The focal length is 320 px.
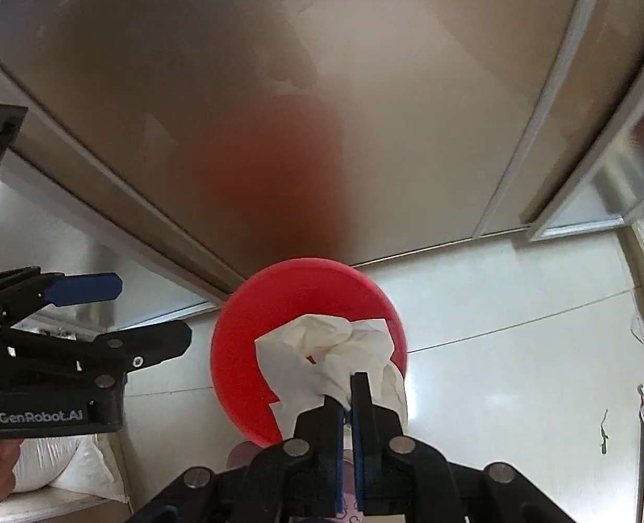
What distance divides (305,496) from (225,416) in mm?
537

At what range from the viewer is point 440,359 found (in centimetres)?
47.8

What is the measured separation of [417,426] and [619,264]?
0.56m

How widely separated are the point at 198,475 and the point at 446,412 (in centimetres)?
49.0

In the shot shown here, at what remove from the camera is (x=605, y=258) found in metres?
0.47

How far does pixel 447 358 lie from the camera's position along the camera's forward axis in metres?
0.48

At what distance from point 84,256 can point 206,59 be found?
26.9 cm

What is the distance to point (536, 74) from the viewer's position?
0.18 metres

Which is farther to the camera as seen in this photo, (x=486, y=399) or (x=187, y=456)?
(x=187, y=456)

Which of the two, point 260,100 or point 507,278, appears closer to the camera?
point 260,100

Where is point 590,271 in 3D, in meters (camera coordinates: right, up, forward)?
(0.536, -0.001, 0.473)

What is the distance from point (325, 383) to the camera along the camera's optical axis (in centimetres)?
10.9

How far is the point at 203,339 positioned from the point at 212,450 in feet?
0.71

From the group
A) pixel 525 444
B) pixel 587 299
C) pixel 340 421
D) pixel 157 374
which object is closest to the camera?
pixel 340 421

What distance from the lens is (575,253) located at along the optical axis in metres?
0.49

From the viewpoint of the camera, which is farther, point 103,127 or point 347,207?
point 347,207

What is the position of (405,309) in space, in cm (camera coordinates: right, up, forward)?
(14.0, -7.9, 51.8)

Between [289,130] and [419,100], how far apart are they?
3.92 inches

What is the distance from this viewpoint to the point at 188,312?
1.703 ft

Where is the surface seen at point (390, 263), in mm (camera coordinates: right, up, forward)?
(120, -3, 548)

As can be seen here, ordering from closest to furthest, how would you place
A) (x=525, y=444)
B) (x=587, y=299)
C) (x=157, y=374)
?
(x=525, y=444), (x=587, y=299), (x=157, y=374)

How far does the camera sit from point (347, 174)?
0.29 m

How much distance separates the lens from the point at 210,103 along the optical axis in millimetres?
184
